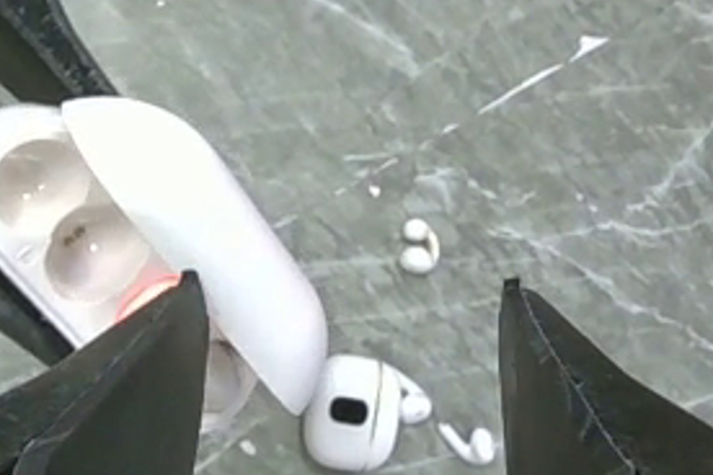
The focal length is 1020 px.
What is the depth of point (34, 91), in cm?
17.5
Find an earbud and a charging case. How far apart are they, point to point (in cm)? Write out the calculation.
Earbud: at (419, 256), depth ≈ 52.7 cm
Charging case: at (96, 197), depth ≈ 15.7 cm
Gap across the image ≈ 7.2 cm
Depth gap = 52.7 − 15.7 = 37.0 cm
Distance = √(gap across the image² + depth gap²) = √(7.2² + 37.0²) = 37.7 cm
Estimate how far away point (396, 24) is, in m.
0.55
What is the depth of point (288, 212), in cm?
50.9
